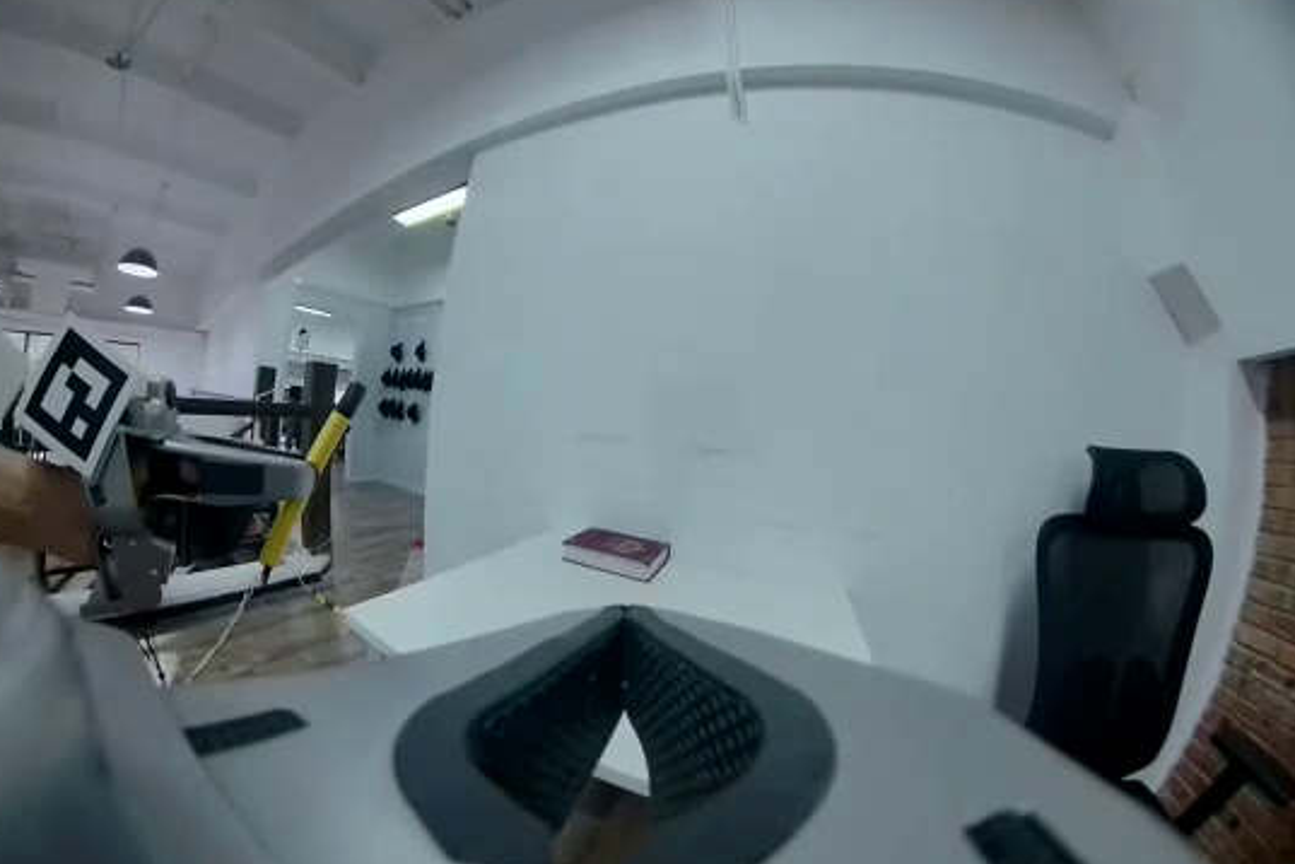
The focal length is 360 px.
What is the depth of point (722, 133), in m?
0.878
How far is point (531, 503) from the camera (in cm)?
106.9
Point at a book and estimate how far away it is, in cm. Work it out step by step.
Pixel: (611, 551)
Opposite edges: (566, 542), (662, 564)
Size in the image = sqrt((662 - 566)^2 + (564 - 542)^2) = 98 px
Real size: about 23.3 cm
Distance = focal length * real size / size in the image = 360 * 23.3 / 98 = 85.6 cm
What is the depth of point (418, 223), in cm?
363.9
